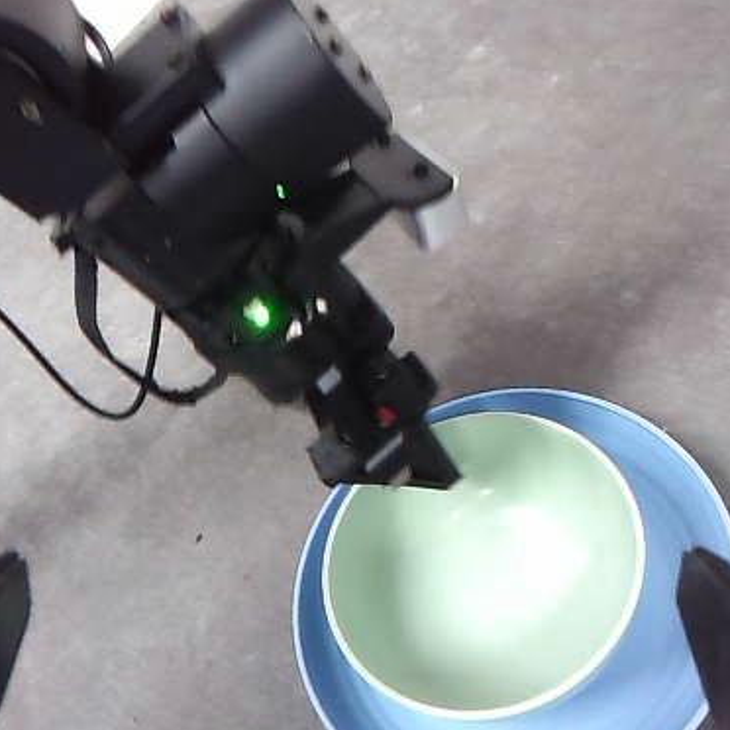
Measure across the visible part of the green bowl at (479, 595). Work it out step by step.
Real size: about 13.7 cm
Edge pixels: (359, 670), (617, 468)
Apparent size = sqrt((617 - 359)^2 + (670 - 468)^2) = 328 px
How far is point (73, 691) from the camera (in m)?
0.47
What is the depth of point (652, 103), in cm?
57.6
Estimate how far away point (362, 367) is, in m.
0.35
